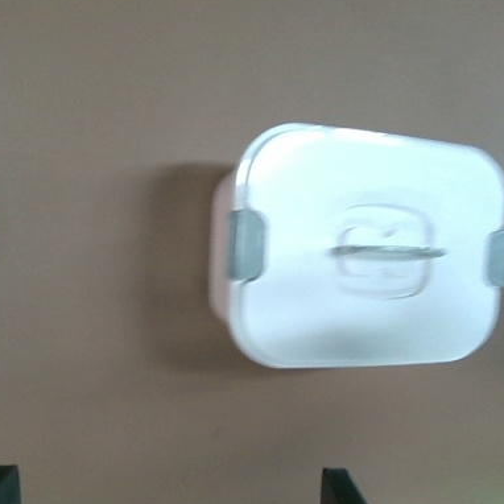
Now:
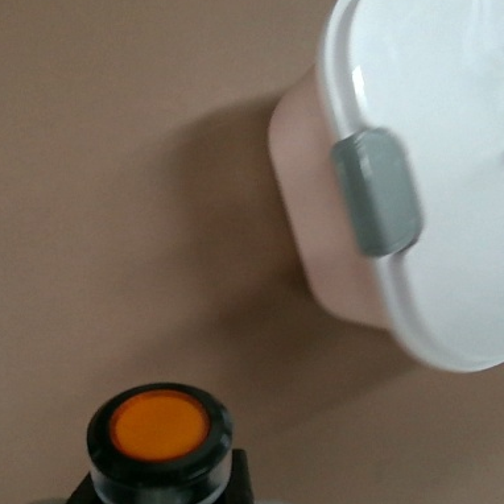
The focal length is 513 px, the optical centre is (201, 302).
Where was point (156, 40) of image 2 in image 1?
[169, 105]
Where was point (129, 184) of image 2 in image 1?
[120, 187]
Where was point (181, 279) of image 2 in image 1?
[131, 258]
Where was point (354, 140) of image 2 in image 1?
[239, 213]
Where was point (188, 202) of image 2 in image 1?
[152, 212]
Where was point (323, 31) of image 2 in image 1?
[247, 149]
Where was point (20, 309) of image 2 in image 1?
[23, 239]
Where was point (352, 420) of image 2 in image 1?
[211, 391]
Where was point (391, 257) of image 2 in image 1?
[239, 283]
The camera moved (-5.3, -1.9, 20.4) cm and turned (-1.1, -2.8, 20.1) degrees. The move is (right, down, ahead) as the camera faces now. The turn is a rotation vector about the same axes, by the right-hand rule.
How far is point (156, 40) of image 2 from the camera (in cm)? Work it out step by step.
Match in image 1: (169, 105)
Lens distortion: small
Corrected for the turn = (169, 105) rotated by (1.1, 2.8, -20.1) degrees = (126, 114)
Shift in y = 114 - 40 = 74 px
Pixels from centre = 114 - 302 = -188 px
Depth = (focal length * move down - pixels from centre * move ahead) / shift = (513 * (-1.9) - (-188) * 20.4) / 74 = (-974.7 - (-3835.2)) / 74 = 2860.5 / 74 = 38.7 cm
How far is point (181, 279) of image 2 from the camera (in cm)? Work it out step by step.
Match in image 1: (131, 258)
Lens distortion: small
Corrected for the turn = (131, 258) rotated by (1.1, 2.8, -20.1) degrees = (143, 271)
Shift in x = 143 - 181 = -38 px
Pixels from centre = 143 - 201 = -58 px
Depth = (focal length * move right - pixels from centre * move ahead) / shift = (513 * (-5.3) - (-58) * 20.4) / (-38) = (-2718.9 - (-1183.2)) / (-38) = -1535.7 / (-38) = 40.4 cm
